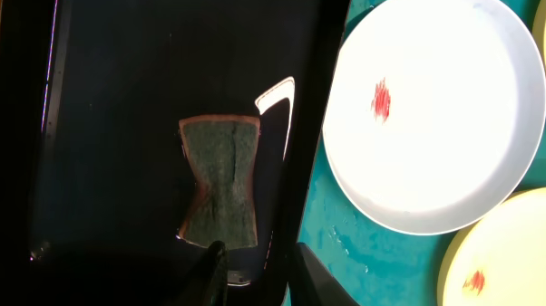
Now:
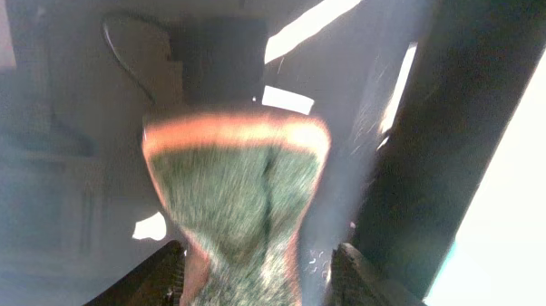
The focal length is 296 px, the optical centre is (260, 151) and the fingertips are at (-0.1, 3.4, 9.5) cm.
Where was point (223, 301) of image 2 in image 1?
[214, 204]
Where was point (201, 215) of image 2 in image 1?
[206, 154]
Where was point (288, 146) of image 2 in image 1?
[242, 121]
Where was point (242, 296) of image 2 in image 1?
[224, 200]
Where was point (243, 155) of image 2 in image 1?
[222, 124]
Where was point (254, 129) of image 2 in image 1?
[227, 117]
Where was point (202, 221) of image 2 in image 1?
[206, 157]
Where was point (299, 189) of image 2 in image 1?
[247, 142]
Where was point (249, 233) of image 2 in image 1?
[226, 161]
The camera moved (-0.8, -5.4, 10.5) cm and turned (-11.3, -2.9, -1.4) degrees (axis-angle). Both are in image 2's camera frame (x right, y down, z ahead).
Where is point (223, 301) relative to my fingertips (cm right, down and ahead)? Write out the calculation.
In image 1: (214, 204)
Lens distortion: small
Without the rotation = (214, 204) rotated by (11.3, 2.9, 1.4) degrees = (229, 144)
Shift in y = 144 - 301 = -157 px
Pixels from centre = 144 - 151 = -7 px
Depth = (focal length × move down - pixels from centre × move ahead) / shift = (296 × (-5.4) - (-7) × 10.5) / (-157) = (-1598.4 - (-73.5)) / (-157) = -1524.9 / (-157) = 9.7 cm
Right of the camera = (x - centre x) × depth / focal length = (223 - 260) × 9.7 / 296 = -1.2 cm
Down from the camera = (y - centre y) × depth / focal length = (301 - 151) × 9.7 / 296 = 4.9 cm
Offset = (right, down, depth) - fingertips = (-1.2, 4.9, 9.7) - (-0.1, 3.4, 9.5) = (-1.1, 1.5, 0.2) cm
Is that point where the fingertips would close? maybe
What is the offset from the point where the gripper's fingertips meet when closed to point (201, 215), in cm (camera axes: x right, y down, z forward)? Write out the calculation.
In image 1: (206, 154)
Lens distortion: small
Without the rotation = (206, 154) rotated by (11.3, 2.9, 1.4) degrees = (221, 94)
Shift in y = 94 - 215 = -121 px
Pixels from centre = 94 - 151 = -57 px
Depth = (focal length × move down - pixels from centre × move ahead) / shift = (296 × (-5.4) - (-57) × 10.5) / (-121) = (-1598.4 - (-598.5)) / (-121) = -999.9 / (-121) = 8.3 cm
Right of the camera = (x - centre x) × depth / focal length = (201 - 260) × 8.3 / 296 = -1.7 cm
Down from the camera = (y - centre y) × depth / focal length = (215 - 151) × 8.3 / 296 = 1.8 cm
Offset = (right, down, depth) - fingertips = (-1.7, 1.8, 8.3) - (-0.1, 3.4, 9.5) = (-1.6, -1.6, -1.2) cm
Is that point where the fingertips would close? no
